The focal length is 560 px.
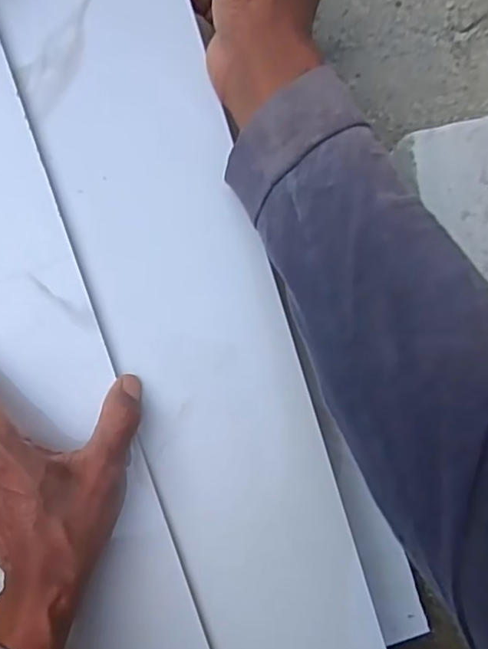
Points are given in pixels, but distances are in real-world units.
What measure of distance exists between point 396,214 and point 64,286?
0.667ft

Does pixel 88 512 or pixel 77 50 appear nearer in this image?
pixel 88 512

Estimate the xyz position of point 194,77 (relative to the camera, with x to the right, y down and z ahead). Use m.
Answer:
(-0.036, -0.156, 0.395)

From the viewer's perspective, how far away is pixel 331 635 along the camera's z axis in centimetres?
38.6

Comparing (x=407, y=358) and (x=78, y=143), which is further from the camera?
(x=78, y=143)

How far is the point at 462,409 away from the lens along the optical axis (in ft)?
0.836

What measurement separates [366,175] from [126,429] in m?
0.198

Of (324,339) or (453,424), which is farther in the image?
(324,339)

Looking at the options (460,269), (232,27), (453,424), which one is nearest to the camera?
(453,424)

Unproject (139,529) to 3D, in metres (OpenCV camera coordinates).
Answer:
(-0.072, 0.141, 0.359)

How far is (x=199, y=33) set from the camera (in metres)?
0.397

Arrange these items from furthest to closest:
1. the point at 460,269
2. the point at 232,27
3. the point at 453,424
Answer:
the point at 232,27, the point at 460,269, the point at 453,424

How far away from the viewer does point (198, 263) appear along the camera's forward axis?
381mm

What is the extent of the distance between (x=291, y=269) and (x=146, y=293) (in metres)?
0.102

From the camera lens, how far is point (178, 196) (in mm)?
384

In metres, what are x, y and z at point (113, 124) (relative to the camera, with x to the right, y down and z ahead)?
(-0.089, -0.129, 0.389)

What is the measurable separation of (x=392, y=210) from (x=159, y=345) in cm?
16.3

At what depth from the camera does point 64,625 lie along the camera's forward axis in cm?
28.8

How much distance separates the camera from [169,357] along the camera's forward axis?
14.93 inches

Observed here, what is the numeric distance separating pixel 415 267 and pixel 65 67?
263 mm

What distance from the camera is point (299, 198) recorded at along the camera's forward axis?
32.8cm

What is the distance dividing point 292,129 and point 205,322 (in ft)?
0.410

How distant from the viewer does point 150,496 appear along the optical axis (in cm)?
36.2
